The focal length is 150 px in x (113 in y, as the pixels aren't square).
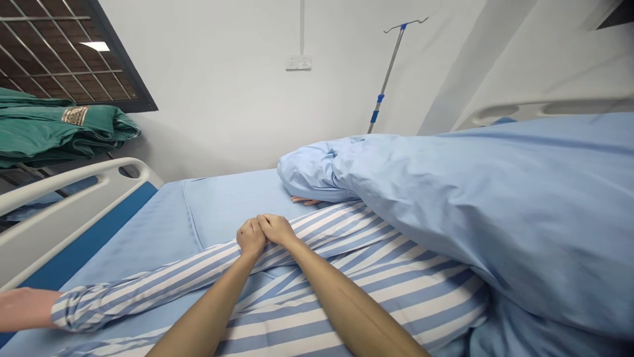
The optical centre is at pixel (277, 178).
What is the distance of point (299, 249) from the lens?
0.984 feet

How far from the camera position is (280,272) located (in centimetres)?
38.5

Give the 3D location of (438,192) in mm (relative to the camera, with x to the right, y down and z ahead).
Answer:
(251, 30, 240)

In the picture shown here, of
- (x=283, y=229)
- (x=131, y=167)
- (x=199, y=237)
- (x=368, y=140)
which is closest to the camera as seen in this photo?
(x=283, y=229)

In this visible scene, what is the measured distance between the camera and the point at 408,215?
0.269 m

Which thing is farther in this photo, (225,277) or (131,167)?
(131,167)

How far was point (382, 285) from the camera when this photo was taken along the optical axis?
0.268 m

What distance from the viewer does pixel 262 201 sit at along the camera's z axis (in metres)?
0.671

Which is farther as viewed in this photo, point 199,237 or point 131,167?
point 131,167

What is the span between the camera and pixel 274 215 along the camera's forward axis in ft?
1.244

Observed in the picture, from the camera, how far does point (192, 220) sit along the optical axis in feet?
1.937

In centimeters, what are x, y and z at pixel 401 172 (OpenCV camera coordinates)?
(23.6, -1.4, 29.3)

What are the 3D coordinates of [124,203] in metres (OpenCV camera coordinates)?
(-0.635, 0.139, 0.639)

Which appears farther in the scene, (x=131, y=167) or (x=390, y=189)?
(x=131, y=167)

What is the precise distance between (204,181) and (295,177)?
579mm

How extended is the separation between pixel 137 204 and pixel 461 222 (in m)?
1.010

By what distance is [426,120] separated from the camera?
1041mm

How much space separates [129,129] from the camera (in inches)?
39.72

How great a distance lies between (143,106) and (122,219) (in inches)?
38.73

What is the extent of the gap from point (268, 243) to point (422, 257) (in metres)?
0.320

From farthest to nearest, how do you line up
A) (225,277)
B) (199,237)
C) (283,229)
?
1. (199,237)
2. (283,229)
3. (225,277)

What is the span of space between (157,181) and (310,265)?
1020 millimetres

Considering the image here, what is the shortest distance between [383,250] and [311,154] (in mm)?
398
